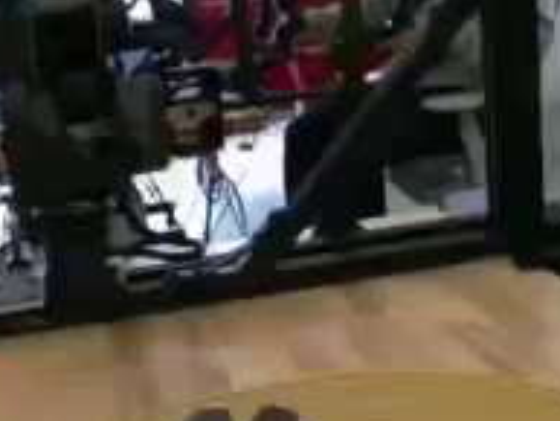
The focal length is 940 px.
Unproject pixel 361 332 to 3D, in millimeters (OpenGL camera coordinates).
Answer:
(48, -76, -591)

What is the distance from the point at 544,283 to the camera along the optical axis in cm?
64.1

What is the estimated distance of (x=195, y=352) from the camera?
22.99 inches

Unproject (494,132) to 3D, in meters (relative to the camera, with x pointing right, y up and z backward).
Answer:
(0.144, 0.052, -0.672)

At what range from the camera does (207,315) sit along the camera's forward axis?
2.104ft

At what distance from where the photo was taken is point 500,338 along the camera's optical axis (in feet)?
1.848

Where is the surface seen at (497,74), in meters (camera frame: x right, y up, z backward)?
(0.144, 0.091, -0.670)

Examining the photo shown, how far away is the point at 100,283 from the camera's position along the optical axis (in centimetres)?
63.2

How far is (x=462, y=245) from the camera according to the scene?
0.675m

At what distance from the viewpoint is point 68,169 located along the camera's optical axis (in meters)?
0.559

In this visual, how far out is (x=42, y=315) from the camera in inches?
25.03

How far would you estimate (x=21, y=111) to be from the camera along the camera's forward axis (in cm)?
54.4
